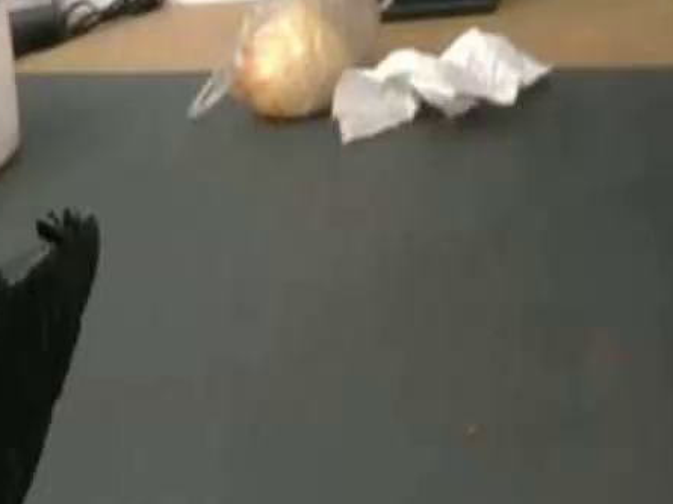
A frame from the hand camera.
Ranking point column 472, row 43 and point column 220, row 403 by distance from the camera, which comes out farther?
point column 472, row 43
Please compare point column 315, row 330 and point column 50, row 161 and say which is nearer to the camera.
point column 315, row 330
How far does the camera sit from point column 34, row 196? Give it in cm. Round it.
46
